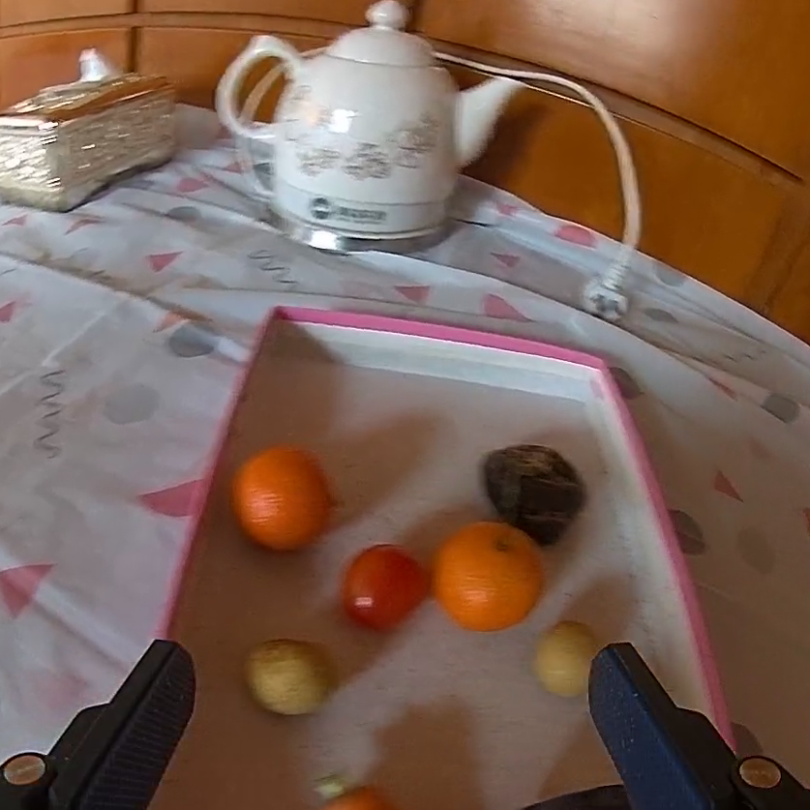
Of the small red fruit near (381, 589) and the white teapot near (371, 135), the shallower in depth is the small red fruit.
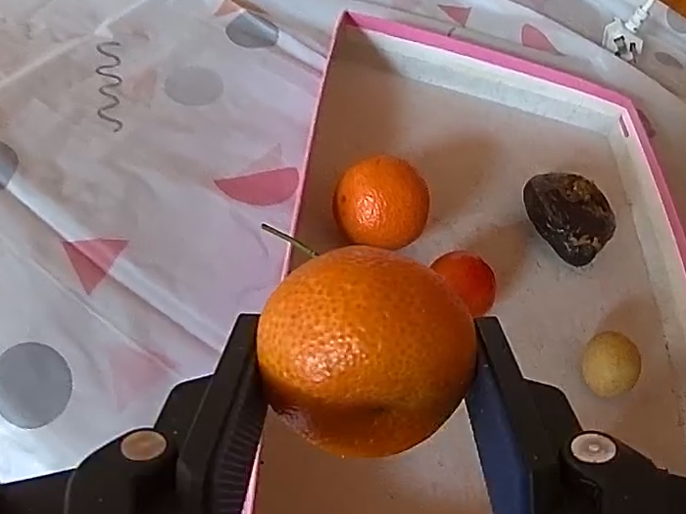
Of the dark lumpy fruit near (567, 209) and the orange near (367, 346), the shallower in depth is the orange.
